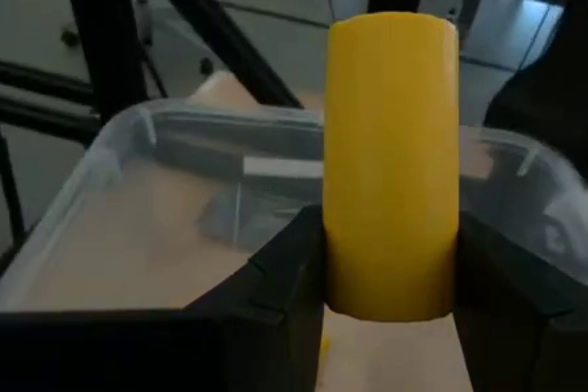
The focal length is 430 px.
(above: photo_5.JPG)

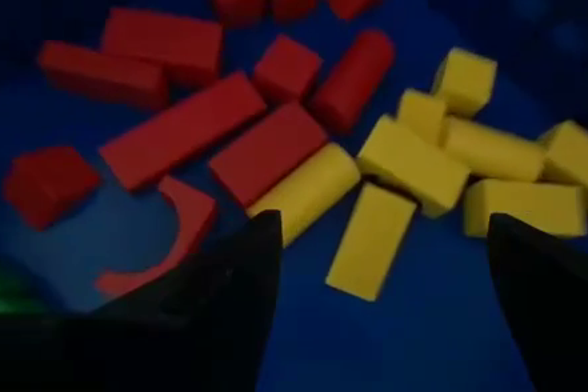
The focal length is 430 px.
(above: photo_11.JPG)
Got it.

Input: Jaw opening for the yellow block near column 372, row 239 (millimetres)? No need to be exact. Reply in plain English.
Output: Edge to edge, the yellow block near column 372, row 239 spans 32 millimetres.
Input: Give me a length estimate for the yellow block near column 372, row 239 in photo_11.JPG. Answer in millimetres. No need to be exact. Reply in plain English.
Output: The maximum extent of the yellow block near column 372, row 239 in photo_11.JPG is roughly 60 millimetres.
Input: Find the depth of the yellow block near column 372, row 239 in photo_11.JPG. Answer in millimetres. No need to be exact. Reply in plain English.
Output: The distance from the camera to the yellow block near column 372, row 239 in photo_11.JPG is 238 millimetres.
